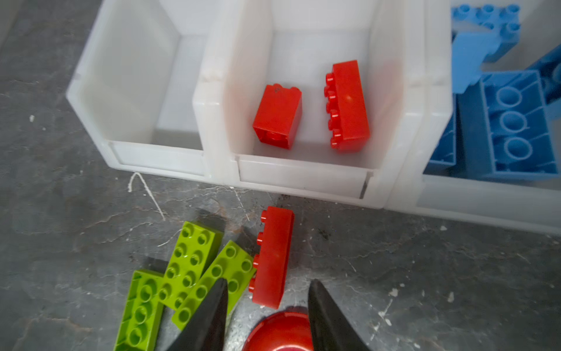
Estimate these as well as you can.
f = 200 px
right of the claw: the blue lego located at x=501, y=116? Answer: Yep
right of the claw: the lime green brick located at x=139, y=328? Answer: Nope
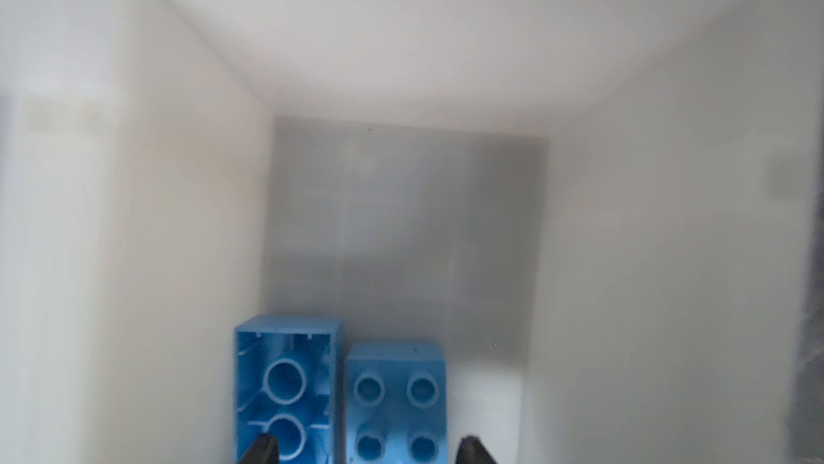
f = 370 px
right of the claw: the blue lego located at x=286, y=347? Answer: Nope
